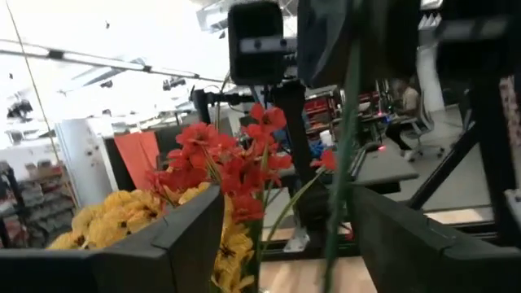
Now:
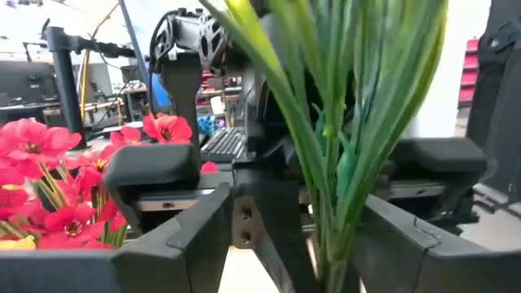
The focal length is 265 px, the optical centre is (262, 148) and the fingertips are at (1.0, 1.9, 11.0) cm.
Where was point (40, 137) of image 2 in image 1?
[203, 130]
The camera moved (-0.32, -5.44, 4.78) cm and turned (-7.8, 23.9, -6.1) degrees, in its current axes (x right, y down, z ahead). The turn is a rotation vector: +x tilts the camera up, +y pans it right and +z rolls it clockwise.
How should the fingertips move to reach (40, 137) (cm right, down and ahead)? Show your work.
In image 1: (203, 130)
Lens distortion: small
With the camera's turn undone = (203, 130) rotated by (7.8, -23.9, 6.1) degrees = (68, 70)
Disparity in y = 70 − 137 = -67 px
Pixels from centre = 70 − 148 = -78 px
Depth = (focal length × move down − pixels from centre × move ahead) ÷ disparity = (265 × (-5.44) − (-78) × 4.78) ÷ (-67) = (-1441.6 − (-372.84)) ÷ (-67) = -1068.76 ÷ (-67) = 16.0 cm
Right of the camera ≈ -13.7 cm
Down from the camera ≈ -0.7 cm
Offset = (right, down, depth) − fingertips = (-13.7, -0.7, 16.0) − (1.0, 1.9, 11.0) = (-14.7, -2.6, 5.0) cm
Would closing now pinch that exact spot? no
